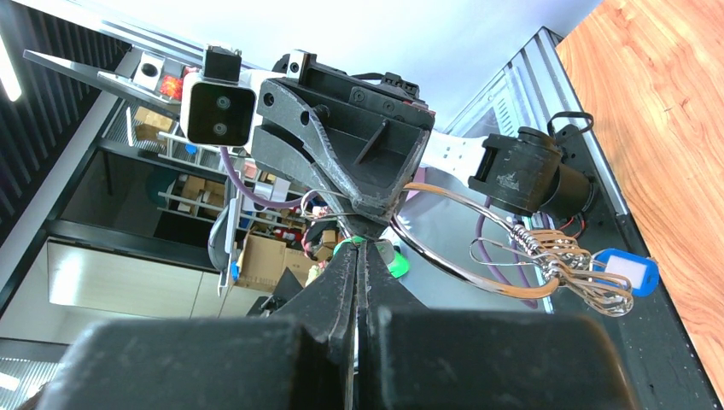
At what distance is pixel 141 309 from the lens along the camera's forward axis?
148.29 inches

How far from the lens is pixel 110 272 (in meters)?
3.691

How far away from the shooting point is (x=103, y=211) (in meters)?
3.940

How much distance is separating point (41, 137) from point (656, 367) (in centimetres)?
451.9

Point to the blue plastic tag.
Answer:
(629, 273)

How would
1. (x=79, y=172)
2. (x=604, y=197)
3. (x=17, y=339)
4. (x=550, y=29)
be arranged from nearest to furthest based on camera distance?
(x=604, y=197), (x=550, y=29), (x=17, y=339), (x=79, y=172)

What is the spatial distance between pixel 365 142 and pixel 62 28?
14.494 feet

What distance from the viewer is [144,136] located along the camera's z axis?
4088 mm

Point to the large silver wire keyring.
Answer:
(435, 260)

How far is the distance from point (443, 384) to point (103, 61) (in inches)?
207.79

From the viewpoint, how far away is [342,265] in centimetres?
11.0

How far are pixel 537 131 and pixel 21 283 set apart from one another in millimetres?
4384

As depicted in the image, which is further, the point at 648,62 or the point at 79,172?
the point at 79,172

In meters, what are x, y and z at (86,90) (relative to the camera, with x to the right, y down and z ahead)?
(-2.964, -1.221, 3.954)

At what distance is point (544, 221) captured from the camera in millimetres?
490

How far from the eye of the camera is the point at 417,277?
745 mm

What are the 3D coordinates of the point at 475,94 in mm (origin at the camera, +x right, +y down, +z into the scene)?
(230, -213, 719)

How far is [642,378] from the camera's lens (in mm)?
336

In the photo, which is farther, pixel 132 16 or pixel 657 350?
pixel 132 16
